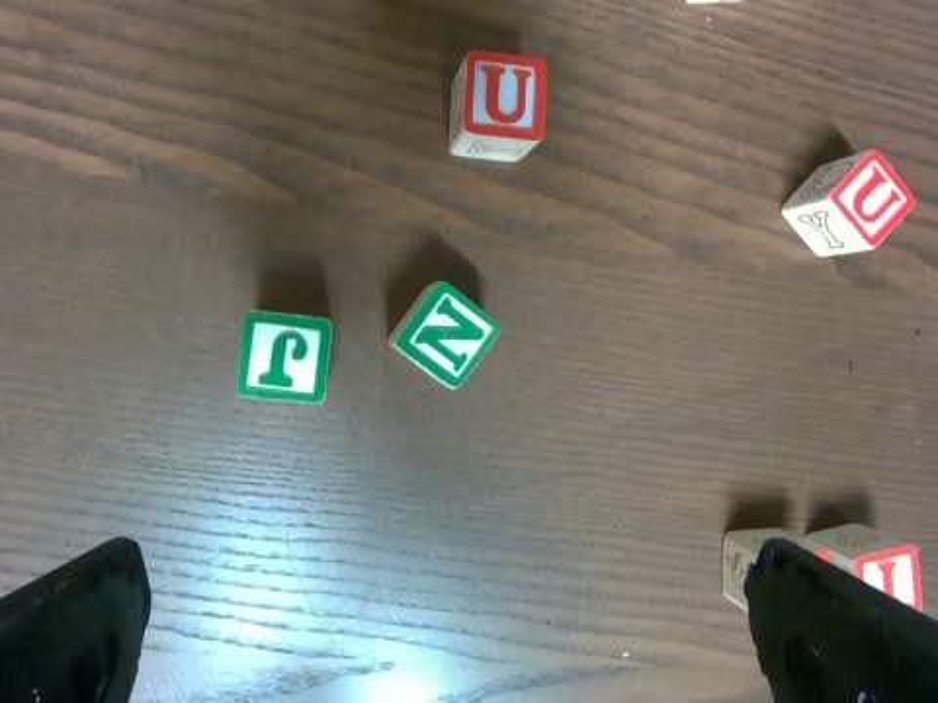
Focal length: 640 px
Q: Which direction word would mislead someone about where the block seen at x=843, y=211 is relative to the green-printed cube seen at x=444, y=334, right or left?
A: Left
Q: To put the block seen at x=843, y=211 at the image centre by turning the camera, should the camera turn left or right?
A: Right
